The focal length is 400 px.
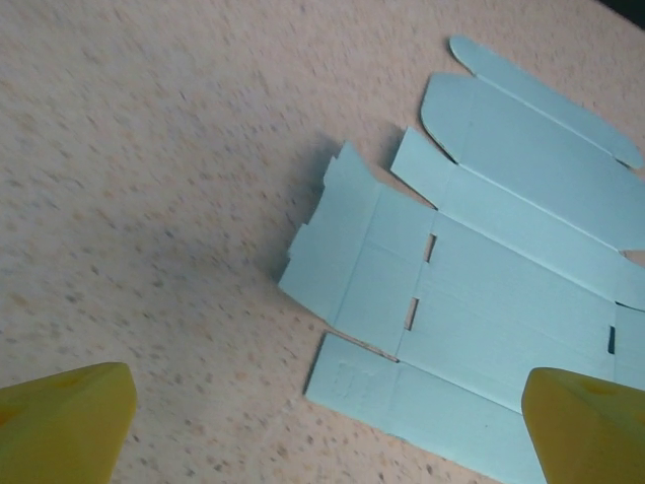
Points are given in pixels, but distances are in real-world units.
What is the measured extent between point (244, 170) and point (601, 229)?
28.2cm

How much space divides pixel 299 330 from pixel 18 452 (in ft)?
0.486

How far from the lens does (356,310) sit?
8.59 inches

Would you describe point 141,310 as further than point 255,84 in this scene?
No

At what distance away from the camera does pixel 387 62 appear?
294mm

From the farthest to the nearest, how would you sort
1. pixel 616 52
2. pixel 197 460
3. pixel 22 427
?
1. pixel 616 52
2. pixel 197 460
3. pixel 22 427

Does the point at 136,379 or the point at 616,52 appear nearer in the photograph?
the point at 136,379

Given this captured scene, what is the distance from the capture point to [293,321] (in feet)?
0.674

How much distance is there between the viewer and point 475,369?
0.230 metres

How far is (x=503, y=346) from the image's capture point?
0.795ft

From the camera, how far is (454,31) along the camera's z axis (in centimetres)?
33.5

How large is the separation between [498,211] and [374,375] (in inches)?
5.99

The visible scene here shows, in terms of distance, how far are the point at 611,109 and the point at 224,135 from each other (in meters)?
0.372

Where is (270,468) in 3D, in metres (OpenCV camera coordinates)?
(-0.024, 0.103, 0.179)

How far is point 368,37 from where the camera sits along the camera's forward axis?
29.7cm

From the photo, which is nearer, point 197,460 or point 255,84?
point 197,460

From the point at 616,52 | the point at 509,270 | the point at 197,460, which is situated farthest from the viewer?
the point at 616,52

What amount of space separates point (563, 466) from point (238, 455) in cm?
14.0

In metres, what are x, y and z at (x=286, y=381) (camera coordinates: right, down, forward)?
(-0.018, 0.068, 0.194)

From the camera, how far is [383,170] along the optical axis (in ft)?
0.847

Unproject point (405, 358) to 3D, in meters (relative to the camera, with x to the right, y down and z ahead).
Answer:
(0.046, 0.064, 0.218)

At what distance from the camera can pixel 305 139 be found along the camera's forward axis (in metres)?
0.246

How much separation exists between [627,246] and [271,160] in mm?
292
